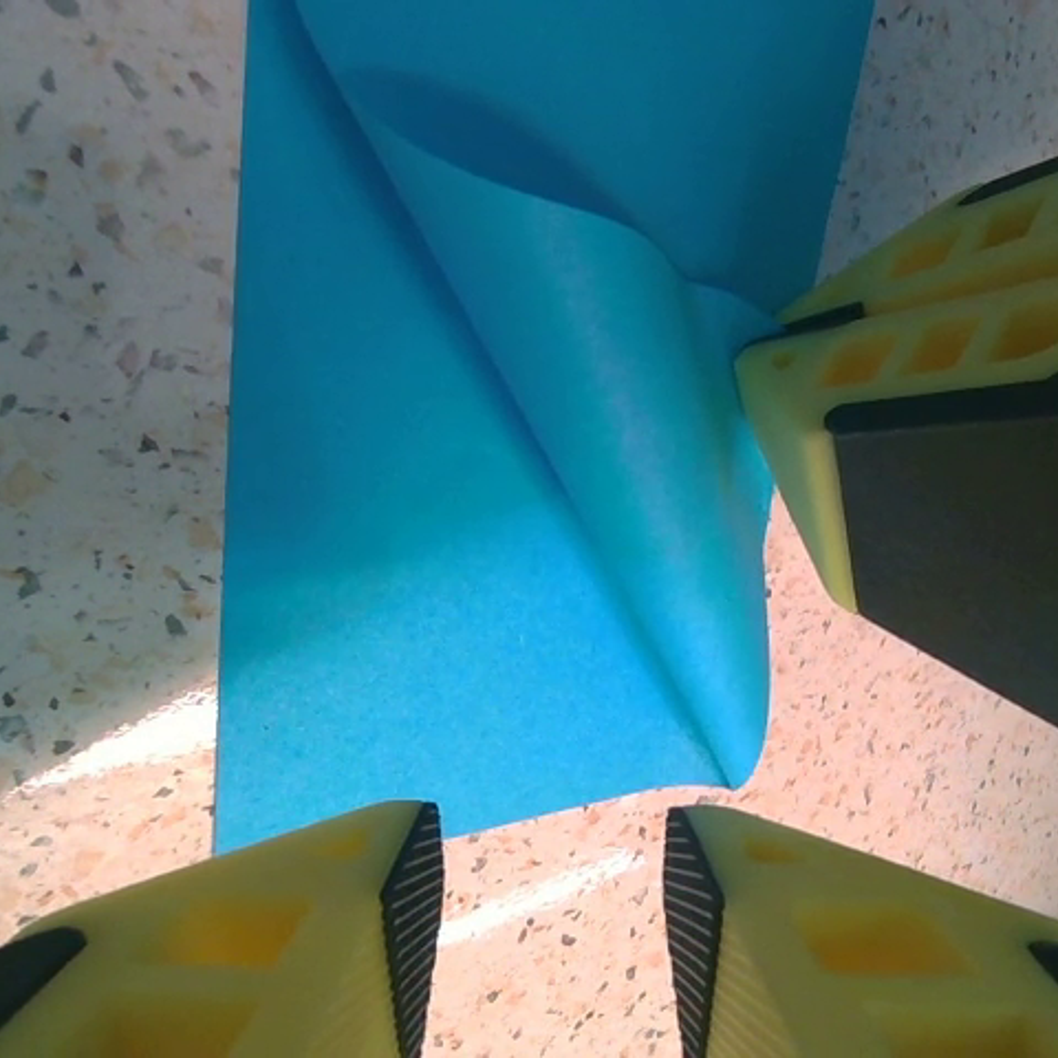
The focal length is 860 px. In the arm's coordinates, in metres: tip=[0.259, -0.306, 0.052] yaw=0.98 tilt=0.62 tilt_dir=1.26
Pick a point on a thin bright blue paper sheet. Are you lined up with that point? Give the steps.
Thin bright blue paper sheet: pixel (525, 219)
Where the gripper would land, going straight down: (394, 689)
Error right in the image ≈ 0.014 m
Error up in the image ≈ 0.065 m
Image right, in the arm's axes = (cos(yaw), sin(yaw)) = (cos(0.98), sin(0.98)) = (0.557, 0.830)
Image up, in the arm's axes = (-sin(yaw), cos(yaw)) = (-0.830, 0.557)
Move = error right × image right + error up × image up = 0.014 × (0.557, 0.830) + 0.065 × (-0.830, 0.557) = (-0.046, 0.048) m
Goal = tip + move = (0.259, -0.306) + (-0.046, 0.048) = (0.213, -0.258) m
Length of the move = √((-0.046)² + 0.048²) = 0.066 m
Lined up (within 0.02 m)? 0.066 ≥ 0.02, so no
